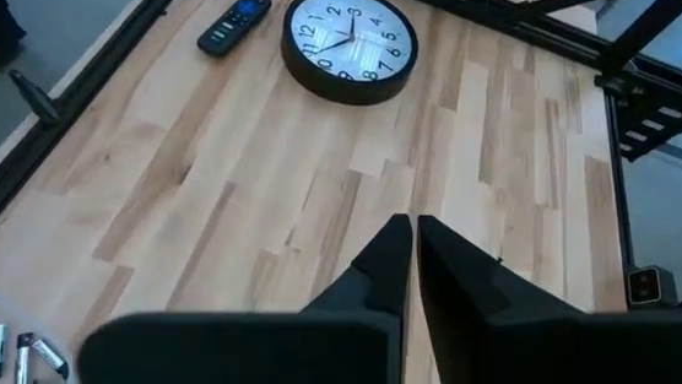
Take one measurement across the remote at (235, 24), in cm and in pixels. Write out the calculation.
Real size ≈ 4.8 cm
Opposite edges: (225, 13), (245, 34)
Size in pixels = √((245 - 225)² + (34 - 13)²) = 29 px
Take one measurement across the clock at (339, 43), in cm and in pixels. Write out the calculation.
Real size ≈ 21.3 cm
Opposite edges: (282, 29), (415, 62)
Size in pixels = √((415 - 282)² + (62 - 29)²) = 137 px
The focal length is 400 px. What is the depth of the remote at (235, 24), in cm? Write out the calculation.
Distance = focal length × real size / size in pixels = 400 × 4.8 / 29 = 66.2 cm
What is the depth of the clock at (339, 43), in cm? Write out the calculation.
Distance = focal length × real size / size in pixels = 400 × 21.3 / 137 = 62.2 cm
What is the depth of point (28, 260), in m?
0.399
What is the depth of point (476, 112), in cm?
69.4
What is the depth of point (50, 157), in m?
0.460
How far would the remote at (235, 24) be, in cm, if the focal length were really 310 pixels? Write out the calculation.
Distance = focal length × real size / size in pixels = 310 × 4.8 / 29 = 51.3 cm
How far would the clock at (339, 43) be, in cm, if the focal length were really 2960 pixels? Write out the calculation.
Distance = focal length × real size / size in pixels = 2960 × 21.3 / 137 = 460.2 cm
